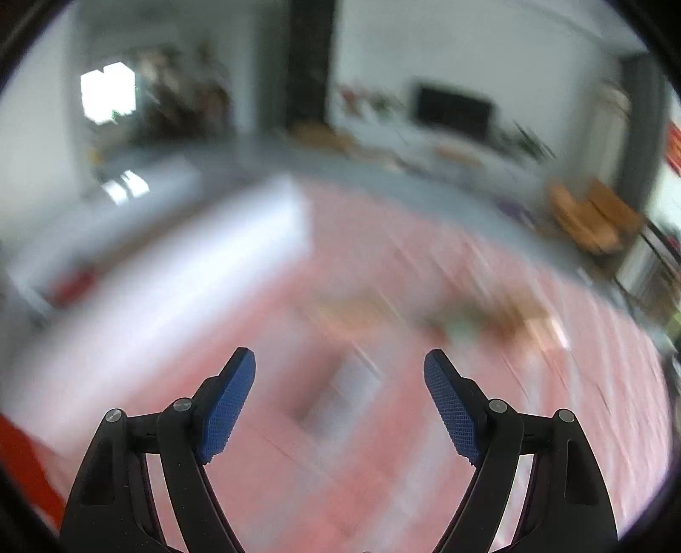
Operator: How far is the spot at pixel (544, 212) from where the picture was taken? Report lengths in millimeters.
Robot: around 1990 mm
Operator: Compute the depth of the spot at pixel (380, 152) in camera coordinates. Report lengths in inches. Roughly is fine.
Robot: around 103 in
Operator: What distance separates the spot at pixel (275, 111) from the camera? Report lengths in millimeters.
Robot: around 3336 mm
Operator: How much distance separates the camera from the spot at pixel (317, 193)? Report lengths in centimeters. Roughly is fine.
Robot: around 55 cm
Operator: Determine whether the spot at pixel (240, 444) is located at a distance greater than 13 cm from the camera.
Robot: yes
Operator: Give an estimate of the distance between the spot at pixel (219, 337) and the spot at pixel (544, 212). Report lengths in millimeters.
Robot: around 2929 mm
